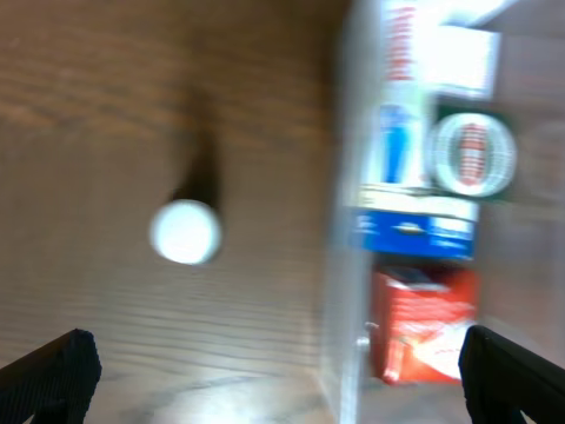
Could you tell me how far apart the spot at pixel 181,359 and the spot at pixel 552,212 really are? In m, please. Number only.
0.337
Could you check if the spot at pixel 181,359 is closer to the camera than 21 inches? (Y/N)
Y
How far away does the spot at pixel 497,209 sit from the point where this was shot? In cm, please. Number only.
33.0
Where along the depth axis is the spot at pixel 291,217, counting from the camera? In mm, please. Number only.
303
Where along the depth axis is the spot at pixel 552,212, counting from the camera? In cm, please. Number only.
33.8
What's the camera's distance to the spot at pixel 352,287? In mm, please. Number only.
313
